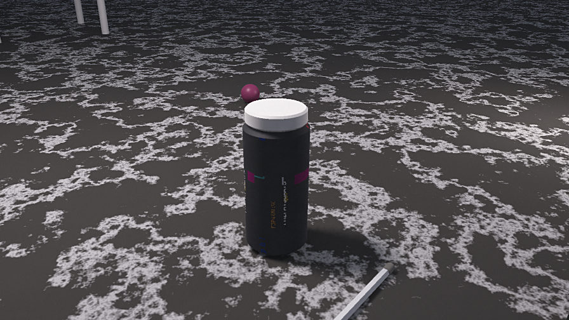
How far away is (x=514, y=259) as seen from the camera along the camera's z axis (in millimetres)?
463

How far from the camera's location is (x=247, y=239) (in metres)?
0.475

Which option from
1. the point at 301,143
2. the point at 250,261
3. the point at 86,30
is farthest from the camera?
the point at 86,30

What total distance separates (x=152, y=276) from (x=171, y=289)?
2.9 centimetres

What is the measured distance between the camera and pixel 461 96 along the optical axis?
39.70 inches

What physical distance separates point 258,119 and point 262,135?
1.5 centimetres

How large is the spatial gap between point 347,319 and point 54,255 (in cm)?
30.5

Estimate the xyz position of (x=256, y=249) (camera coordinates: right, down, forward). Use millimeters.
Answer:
(-29, 93, 464)

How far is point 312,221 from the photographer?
52.8 cm

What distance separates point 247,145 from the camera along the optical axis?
424 mm

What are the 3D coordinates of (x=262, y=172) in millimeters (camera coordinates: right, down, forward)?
(-21, 12, 423)

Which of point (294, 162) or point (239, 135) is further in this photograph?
point (239, 135)

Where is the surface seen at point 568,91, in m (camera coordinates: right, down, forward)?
(0.663, -0.160, 1.052)

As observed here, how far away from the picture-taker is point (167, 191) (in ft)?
1.946

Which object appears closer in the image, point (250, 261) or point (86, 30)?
point (250, 261)

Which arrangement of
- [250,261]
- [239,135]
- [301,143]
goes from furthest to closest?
[239,135]
[250,261]
[301,143]

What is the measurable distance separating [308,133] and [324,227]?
0.138m

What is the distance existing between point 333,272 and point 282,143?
0.456ft

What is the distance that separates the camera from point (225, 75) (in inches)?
46.54

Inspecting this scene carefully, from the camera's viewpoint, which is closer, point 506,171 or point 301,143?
point 301,143

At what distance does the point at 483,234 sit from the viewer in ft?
1.654

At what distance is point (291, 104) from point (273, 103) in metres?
0.017

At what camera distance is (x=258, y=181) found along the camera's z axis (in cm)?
42.9
